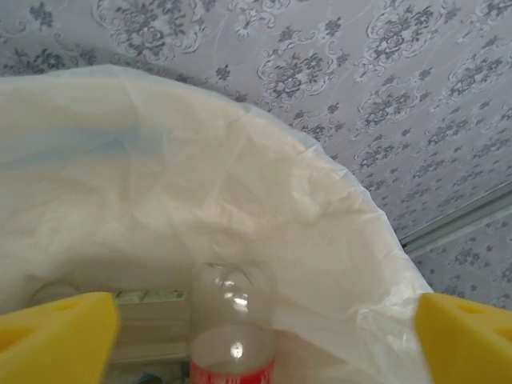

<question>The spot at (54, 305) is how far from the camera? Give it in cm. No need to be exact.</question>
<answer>8 cm</answer>
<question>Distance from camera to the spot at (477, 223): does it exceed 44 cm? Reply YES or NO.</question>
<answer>YES</answer>
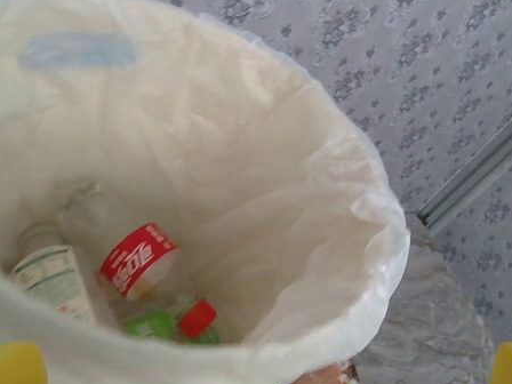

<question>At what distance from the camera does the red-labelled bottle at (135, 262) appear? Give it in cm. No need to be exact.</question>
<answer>35 cm</answer>
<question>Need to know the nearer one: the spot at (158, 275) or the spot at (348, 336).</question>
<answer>The spot at (348, 336)</answer>
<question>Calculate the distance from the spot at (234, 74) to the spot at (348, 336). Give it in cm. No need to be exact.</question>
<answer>22 cm</answer>
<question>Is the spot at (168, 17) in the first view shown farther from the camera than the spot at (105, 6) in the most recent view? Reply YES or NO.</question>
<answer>NO</answer>
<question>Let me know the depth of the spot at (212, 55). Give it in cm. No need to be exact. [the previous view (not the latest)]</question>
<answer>23 cm</answer>
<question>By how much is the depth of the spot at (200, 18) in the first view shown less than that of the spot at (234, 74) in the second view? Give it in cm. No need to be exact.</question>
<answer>15 cm</answer>
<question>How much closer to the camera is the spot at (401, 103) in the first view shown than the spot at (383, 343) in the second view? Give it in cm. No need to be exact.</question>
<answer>29 cm</answer>
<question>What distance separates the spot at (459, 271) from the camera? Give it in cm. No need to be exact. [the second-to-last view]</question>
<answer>66 cm</answer>
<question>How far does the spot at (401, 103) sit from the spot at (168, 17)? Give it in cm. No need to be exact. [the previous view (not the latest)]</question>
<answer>23 cm</answer>
